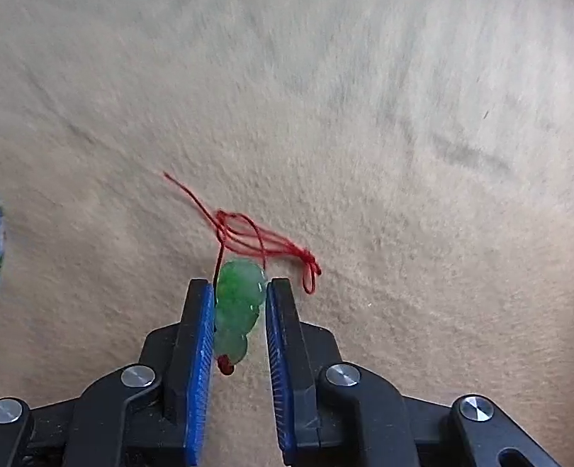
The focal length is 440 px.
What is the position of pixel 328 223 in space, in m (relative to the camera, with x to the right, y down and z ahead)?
(0.016, -0.004, 0.173)

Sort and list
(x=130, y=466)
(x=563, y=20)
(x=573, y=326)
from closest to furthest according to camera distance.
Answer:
(x=130, y=466)
(x=573, y=326)
(x=563, y=20)

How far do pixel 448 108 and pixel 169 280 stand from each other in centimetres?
15.1

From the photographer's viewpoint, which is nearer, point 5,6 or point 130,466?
point 130,466

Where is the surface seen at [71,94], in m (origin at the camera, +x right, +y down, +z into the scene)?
(-0.107, -0.068, 0.190)

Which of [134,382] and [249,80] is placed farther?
[249,80]

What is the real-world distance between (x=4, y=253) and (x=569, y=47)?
0.34 meters

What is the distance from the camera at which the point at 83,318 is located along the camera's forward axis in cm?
15.5

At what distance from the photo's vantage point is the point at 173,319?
15.7 centimetres

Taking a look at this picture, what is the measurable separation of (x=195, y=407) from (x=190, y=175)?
0.12 m

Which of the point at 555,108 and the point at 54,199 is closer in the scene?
the point at 54,199

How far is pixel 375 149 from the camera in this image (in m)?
0.19

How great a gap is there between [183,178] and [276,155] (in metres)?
0.04

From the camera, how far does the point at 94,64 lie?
7.75 inches

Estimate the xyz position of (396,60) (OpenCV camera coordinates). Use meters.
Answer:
(0.058, -0.086, 0.207)

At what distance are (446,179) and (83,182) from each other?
0.521 ft

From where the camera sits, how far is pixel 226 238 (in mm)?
169

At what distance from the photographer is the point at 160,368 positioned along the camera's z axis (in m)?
0.09

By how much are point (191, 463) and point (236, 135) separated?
14.3cm

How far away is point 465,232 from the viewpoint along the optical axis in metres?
0.17

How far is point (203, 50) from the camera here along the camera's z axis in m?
0.20

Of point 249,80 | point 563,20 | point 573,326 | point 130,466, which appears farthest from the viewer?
point 563,20

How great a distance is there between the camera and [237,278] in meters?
0.13
